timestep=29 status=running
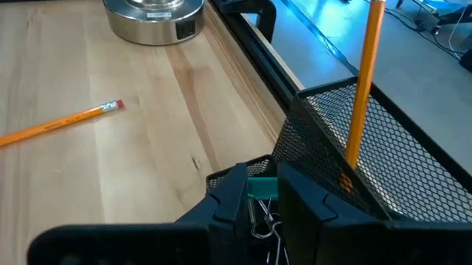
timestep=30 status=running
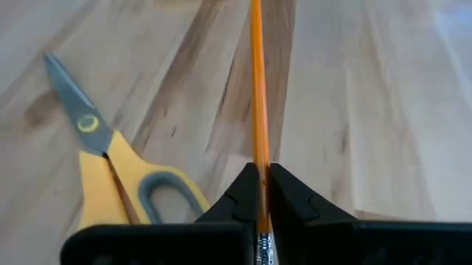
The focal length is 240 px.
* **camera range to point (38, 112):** 147 mm
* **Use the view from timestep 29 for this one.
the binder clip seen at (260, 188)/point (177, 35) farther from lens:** point (177, 35)
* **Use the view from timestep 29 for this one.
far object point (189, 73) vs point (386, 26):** point (386, 26)
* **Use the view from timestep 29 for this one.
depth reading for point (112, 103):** 234 mm
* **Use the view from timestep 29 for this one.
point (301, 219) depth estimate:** 71 mm
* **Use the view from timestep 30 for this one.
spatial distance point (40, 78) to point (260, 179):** 170 mm
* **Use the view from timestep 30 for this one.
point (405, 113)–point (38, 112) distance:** 241 mm
